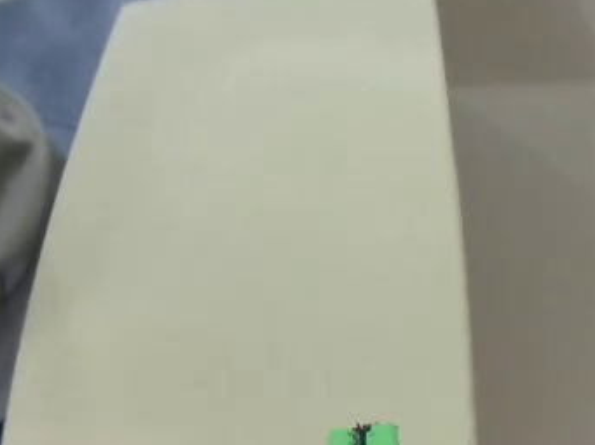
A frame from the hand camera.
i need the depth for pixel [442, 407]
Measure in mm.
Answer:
232 millimeters, roughly.
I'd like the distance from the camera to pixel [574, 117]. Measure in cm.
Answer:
Roughly 44.1 centimeters.
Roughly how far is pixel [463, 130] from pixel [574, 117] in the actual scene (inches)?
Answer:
Somewhere around 3.4 inches.
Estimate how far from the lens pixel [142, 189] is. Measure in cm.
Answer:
I'd say 31.9 centimeters.
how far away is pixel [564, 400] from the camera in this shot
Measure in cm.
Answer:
33.6 centimeters or so.
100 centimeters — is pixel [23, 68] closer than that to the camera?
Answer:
Nope
